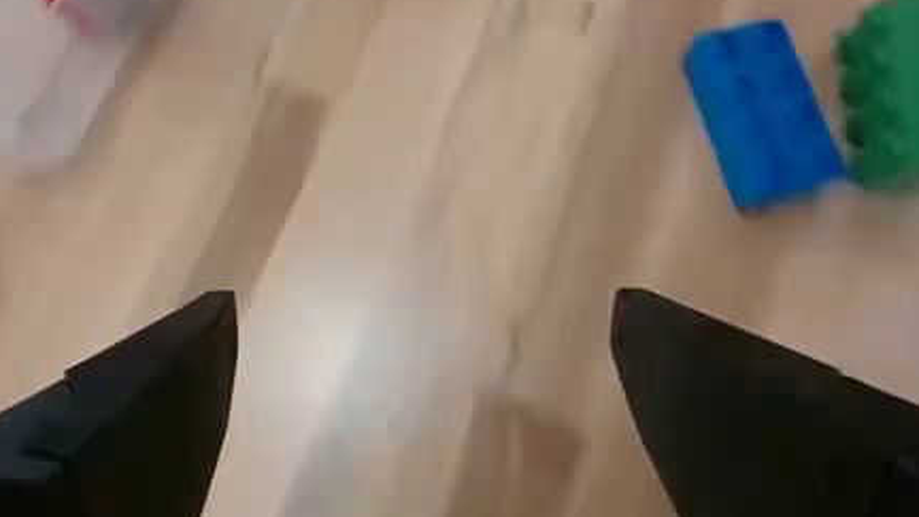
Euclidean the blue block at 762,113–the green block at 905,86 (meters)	0.044
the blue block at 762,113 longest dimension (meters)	0.068
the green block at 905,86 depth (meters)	0.230
